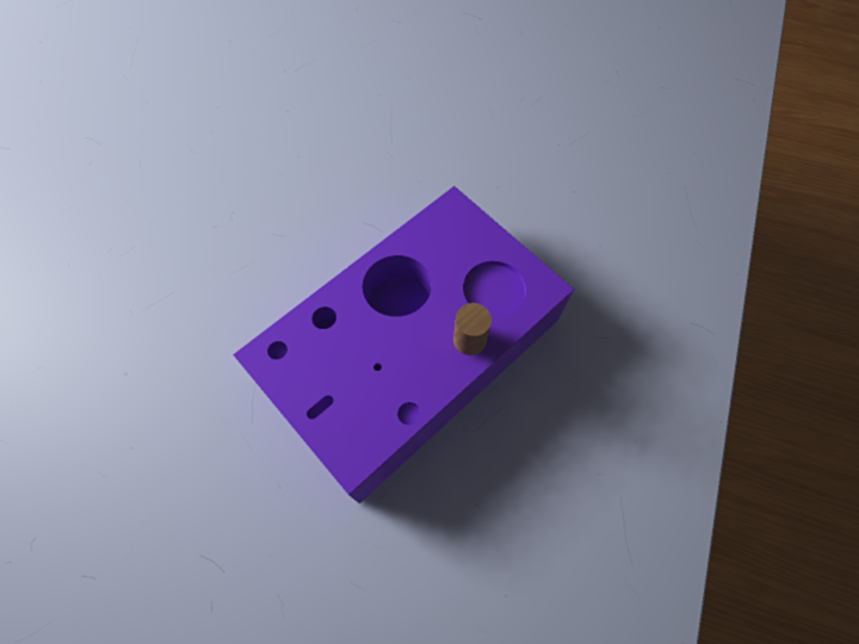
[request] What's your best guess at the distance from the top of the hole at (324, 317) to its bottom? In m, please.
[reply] 0.020
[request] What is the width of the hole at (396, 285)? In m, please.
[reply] 0.053
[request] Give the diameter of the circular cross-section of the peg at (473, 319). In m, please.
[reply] 0.024
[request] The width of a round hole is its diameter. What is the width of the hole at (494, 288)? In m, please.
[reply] 0.048
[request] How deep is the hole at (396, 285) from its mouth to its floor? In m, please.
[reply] 0.036
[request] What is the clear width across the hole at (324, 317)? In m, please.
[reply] 0.018
